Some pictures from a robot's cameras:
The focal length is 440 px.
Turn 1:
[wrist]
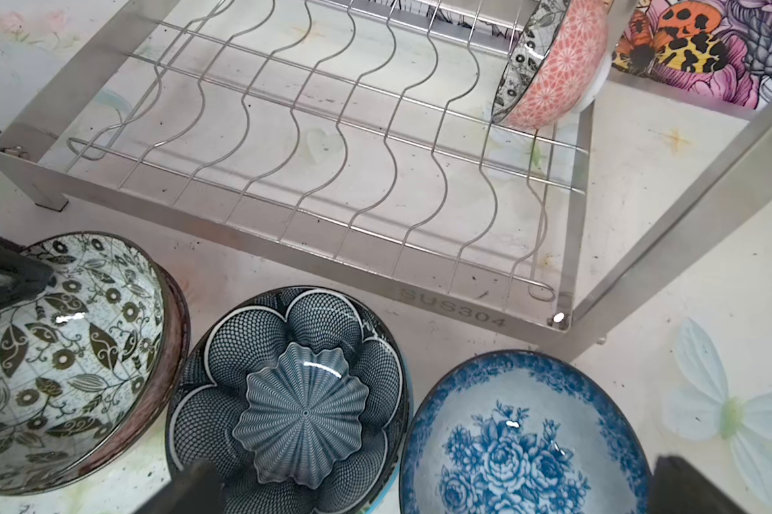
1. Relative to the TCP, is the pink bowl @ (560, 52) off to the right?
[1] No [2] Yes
2
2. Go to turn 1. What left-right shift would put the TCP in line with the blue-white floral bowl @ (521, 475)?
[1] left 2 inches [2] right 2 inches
2
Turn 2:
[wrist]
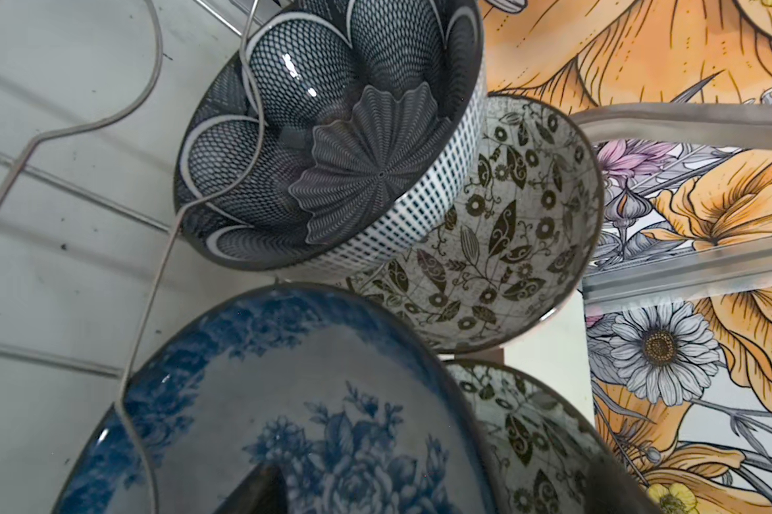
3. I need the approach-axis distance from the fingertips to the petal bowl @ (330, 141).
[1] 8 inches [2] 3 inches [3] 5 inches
3
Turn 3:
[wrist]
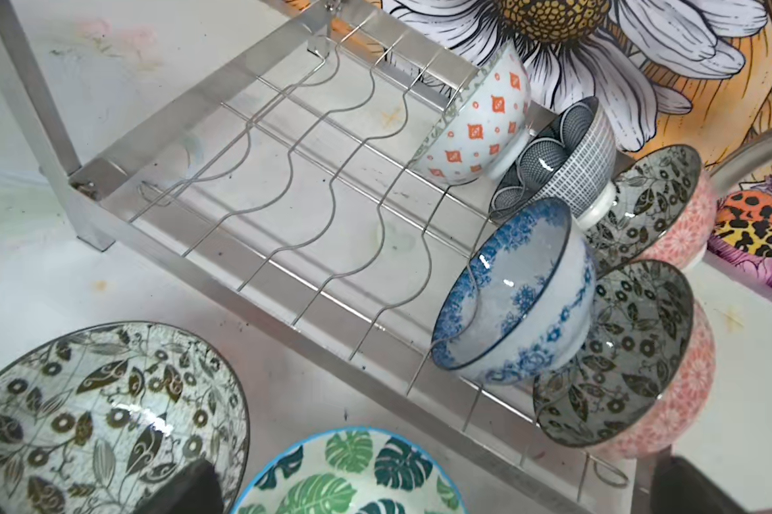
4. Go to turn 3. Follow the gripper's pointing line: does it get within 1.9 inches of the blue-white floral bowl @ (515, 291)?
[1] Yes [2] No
2
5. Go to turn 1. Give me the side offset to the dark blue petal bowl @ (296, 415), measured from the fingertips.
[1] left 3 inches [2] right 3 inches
1
